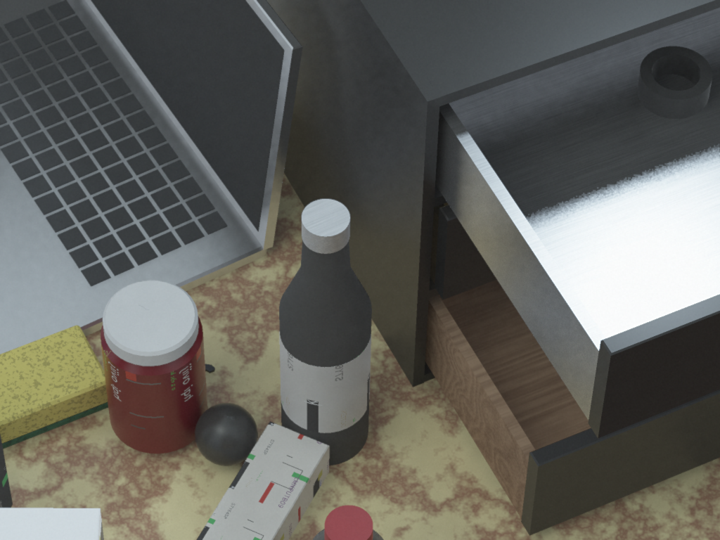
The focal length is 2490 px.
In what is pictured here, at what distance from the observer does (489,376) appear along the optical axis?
68.37 inches

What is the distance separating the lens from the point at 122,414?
1.676 m

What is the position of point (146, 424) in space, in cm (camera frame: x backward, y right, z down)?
(-167.2, -14.3, 10.3)

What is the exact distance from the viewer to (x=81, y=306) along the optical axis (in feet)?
5.803

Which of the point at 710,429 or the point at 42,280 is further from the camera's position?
the point at 42,280

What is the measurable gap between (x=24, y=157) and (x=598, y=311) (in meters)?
0.522

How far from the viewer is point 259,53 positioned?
1704mm

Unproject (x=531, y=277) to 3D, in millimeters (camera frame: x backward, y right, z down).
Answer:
(-1491, 102, 4)

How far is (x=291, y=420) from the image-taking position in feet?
5.505

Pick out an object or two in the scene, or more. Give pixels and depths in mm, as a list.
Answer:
- laptop (135, 150): 1859 mm
- jar (154, 366): 1627 mm

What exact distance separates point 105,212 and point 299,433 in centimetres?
25.4

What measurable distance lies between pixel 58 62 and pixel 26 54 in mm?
26

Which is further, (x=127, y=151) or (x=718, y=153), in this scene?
(x=127, y=151)

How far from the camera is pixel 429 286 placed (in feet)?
5.445

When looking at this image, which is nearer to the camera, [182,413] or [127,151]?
[182,413]

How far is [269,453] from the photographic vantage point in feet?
5.474

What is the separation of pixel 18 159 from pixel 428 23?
428 millimetres

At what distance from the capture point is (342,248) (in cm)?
154.6
